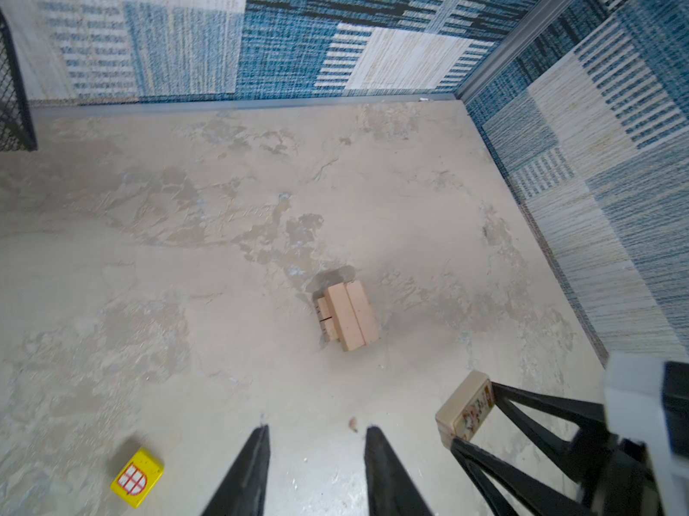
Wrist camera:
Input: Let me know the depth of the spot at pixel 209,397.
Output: about 29.2 cm
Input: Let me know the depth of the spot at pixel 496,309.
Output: about 52.9 cm
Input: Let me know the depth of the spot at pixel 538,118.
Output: about 63.7 cm
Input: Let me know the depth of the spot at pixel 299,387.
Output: about 33.7 cm
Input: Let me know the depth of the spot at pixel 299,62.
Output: about 43.7 cm
